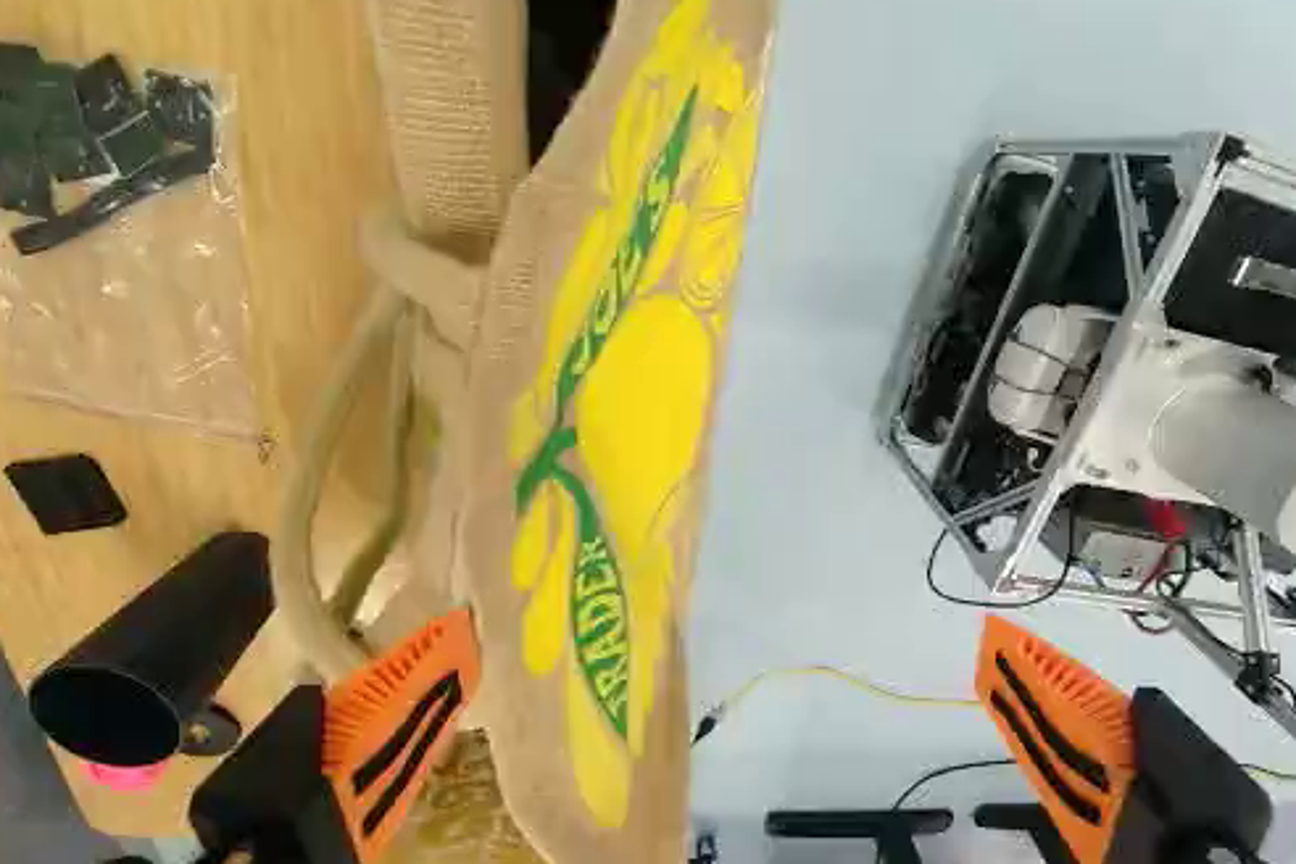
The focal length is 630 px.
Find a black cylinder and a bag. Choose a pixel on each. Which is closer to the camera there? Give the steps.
Black cylinder: pixel (117, 699), depth ≈ 40.0 cm
Bag: pixel (628, 338), depth ≈ 31.6 cm
Depths: 31.6 < 40.0
Closer to the camera: bag
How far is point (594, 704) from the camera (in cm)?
29.4
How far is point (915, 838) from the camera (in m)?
2.008
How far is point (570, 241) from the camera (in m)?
0.203
